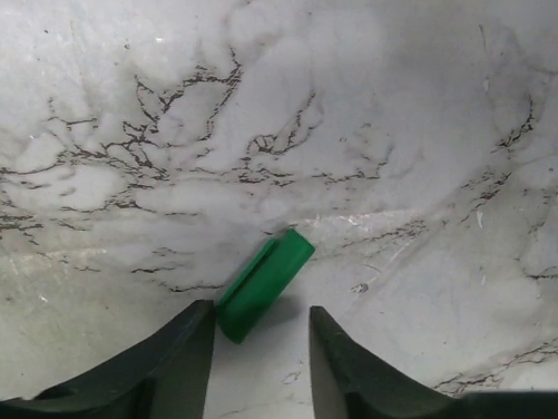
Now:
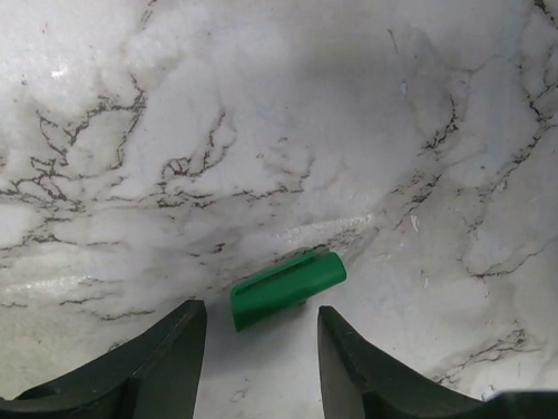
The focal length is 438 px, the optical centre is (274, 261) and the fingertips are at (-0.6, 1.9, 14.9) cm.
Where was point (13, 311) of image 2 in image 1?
[86, 275]
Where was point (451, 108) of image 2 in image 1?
[529, 108]
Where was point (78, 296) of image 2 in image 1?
[150, 266]
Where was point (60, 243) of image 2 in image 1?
[140, 210]
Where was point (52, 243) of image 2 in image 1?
[133, 209]
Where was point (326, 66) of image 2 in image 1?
[417, 56]
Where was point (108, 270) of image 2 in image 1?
[182, 241]
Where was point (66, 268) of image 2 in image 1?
[142, 235]
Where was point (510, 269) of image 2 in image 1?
out of view
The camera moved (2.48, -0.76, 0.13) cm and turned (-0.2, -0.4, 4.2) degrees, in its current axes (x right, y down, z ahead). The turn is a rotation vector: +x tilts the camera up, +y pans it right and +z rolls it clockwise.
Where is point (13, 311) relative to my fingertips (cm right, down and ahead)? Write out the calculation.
In image 1: (86, 275)
Lens distortion: small
Corrected for the turn = (86, 275) rotated by (0.2, 0.4, -4.2) degrees = (91, 287)
Parallax in x = 91 - 13 = 78 px
Pixels from centre = 91 - 274 = -183 px
Depth = (focal length · move right - pixels from centre · move ahead) / parallax = (438 · 2.48 - (-183) · 0.13) / 78 = (1086.24 - (-23.79)) / 78 = 1110.03 / 78 = 14.2 cm
Right of the camera = (x - centre x) · depth / focal length = (13 - 274) · 14.2 / 438 = -8.5 cm
Down from the camera = (y - centre y) · depth / focal length = (311 - 261) · 14.2 / 438 = 1.6 cm
From the fingertips = (right, down, depth) - fingertips = (-8.5, 1.6, 14.2) - (-0.6, 1.9, 14.9) = (-7.9, -0.3, -0.7) cm
Between the fingers? no
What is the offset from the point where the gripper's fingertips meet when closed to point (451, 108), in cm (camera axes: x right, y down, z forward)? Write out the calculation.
In image 1: (529, 108)
Lens distortion: small
Corrected for the turn = (529, 108) rotated by (0.2, 0.4, -4.2) degrees = (521, 87)
Parallax in x = 521 - 451 = 70 px
Pixels from centre = 521 - 274 = 247 px
Depth = (focal length · move right - pixels from centre · move ahead) / parallax = (438 · 2.48 - 247 · 0.13) / 70 = (1086.24 - 32.11) / 70 = 1054.13 / 70 = 15.1 cm
Right of the camera = (x - centre x) · depth / focal length = (451 - 274) · 15.1 / 438 = 6.1 cm
Down from the camera = (y - centre y) · depth / focal length = (108 - 261) · 15.1 / 438 = -5.3 cm
From the fingertips = (right, down, depth) - fingertips = (6.1, -5.3, 15.1) - (-0.6, 1.9, 14.9) = (6.7, -7.2, 0.2) cm
Between the fingers? no
